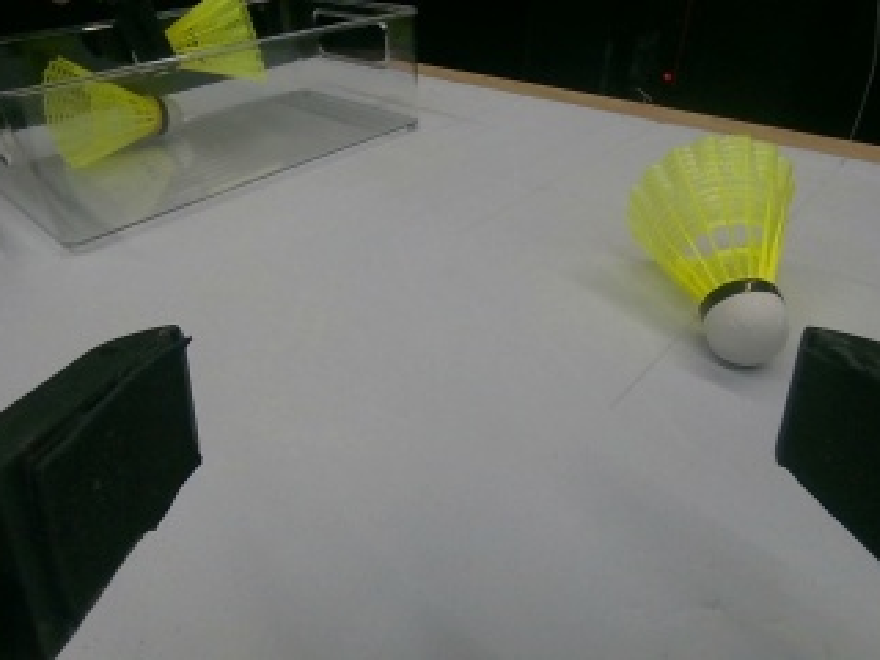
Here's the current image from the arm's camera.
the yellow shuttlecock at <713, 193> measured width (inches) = 2.0
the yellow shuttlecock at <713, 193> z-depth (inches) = 8.7
